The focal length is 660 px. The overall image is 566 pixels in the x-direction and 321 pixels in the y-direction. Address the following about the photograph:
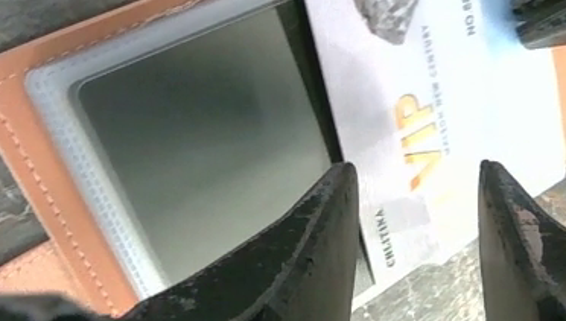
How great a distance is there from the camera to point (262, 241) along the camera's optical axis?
0.10m

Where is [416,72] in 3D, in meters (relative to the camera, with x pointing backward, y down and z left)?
(-0.169, -0.023, -0.035)

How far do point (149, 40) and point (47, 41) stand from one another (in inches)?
0.76

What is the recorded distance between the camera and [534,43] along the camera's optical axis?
0.557ft

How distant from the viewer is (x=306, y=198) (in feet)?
0.40

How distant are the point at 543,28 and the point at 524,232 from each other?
8.7cm

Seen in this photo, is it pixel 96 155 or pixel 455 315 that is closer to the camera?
pixel 96 155

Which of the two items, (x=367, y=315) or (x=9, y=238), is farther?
(x=367, y=315)

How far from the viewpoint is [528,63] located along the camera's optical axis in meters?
0.19

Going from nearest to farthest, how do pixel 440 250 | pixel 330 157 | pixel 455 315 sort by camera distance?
pixel 330 157, pixel 440 250, pixel 455 315

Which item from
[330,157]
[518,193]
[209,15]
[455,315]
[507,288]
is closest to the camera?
[507,288]

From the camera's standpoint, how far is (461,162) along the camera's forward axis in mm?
185

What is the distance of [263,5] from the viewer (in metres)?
0.15

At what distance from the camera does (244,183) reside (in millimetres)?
164

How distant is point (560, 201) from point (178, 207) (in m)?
0.14

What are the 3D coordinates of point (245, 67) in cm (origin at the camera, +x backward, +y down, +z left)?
(-15.4, -2.1, 0.8)

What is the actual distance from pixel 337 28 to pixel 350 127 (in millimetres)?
26

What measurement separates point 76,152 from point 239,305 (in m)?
0.08

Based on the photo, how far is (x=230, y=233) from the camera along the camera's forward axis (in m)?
0.17

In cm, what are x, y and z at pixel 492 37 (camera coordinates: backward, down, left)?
(-17.8, -3.5, -5.9)

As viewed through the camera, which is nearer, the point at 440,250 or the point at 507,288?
the point at 507,288

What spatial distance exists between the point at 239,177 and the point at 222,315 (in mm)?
90

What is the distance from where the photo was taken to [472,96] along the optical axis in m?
0.18
